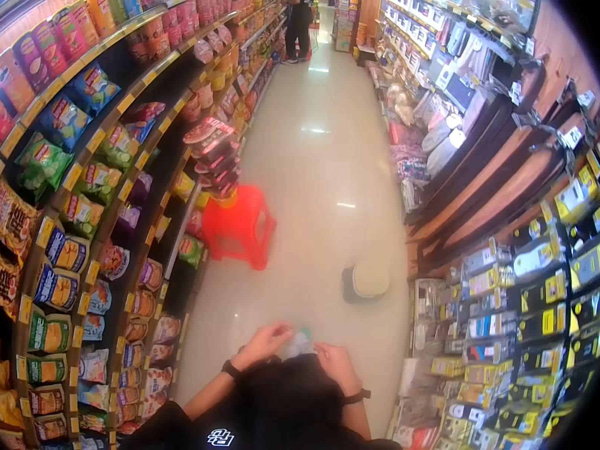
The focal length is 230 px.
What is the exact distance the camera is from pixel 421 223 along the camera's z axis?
1.46 metres

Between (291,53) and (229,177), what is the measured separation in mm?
3099

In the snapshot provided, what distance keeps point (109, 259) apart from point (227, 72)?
4.844ft

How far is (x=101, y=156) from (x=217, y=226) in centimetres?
77.4

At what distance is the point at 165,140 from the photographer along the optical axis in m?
1.12

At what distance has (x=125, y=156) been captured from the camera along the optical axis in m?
0.67

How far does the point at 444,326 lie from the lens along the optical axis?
107.5cm

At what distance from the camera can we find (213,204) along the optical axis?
121.5 cm

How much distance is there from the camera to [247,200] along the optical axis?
126.0cm

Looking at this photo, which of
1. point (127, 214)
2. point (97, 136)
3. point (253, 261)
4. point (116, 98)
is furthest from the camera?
point (253, 261)

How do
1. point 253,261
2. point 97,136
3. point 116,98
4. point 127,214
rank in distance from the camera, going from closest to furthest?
point 97,136 < point 116,98 < point 127,214 < point 253,261

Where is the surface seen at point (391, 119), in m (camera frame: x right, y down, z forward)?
(0.985, -1.085, 2.085)

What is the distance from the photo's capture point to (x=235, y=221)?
1261 mm

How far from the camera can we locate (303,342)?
128.2 centimetres

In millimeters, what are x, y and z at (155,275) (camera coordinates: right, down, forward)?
(-717, 260, 966)

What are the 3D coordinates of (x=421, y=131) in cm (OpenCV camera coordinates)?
(125.9, -93.5, 197.0)

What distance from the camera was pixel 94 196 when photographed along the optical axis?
583 millimetres

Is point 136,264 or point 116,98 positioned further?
point 136,264

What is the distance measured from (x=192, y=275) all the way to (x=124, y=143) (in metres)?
0.98

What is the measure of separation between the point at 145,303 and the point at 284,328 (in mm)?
833

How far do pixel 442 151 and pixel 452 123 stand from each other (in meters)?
0.23
